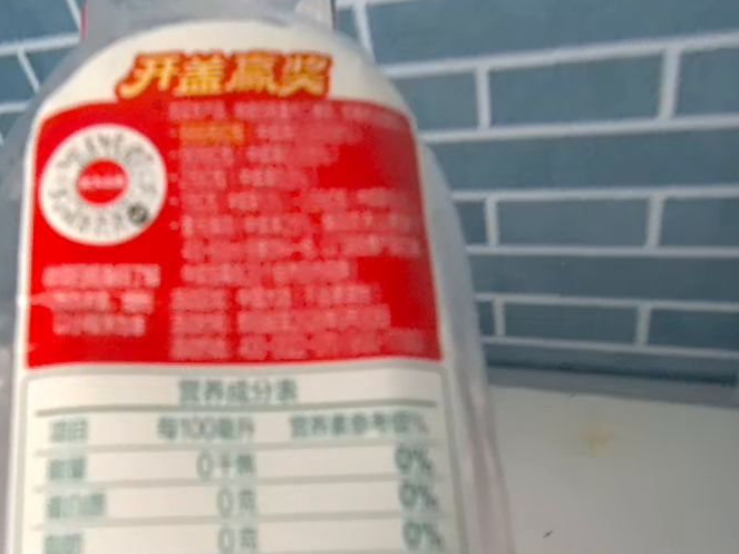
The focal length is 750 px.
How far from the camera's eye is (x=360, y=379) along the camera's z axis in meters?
0.07

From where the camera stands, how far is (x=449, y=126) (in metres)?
0.48

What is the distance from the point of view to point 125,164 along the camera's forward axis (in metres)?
0.08

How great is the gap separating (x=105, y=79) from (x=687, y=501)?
46.9cm

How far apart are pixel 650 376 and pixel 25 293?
0.55 metres

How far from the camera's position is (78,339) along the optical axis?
0.07 meters

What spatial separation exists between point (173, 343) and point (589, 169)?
0.44m

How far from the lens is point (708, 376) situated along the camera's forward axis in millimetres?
559

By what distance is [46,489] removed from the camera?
62mm

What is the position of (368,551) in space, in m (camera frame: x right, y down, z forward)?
(0.000, 0.023, 0.065)

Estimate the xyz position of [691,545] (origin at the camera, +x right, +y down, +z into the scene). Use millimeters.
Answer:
(179, 147, 453)

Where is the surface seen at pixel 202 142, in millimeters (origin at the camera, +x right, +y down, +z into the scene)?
(-18, -13, 81)

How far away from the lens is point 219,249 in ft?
0.25

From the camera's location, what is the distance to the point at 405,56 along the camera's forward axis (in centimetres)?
46.3

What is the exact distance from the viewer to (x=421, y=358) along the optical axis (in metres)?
0.07

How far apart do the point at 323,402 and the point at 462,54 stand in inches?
15.96

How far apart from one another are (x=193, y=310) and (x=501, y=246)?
0.47m
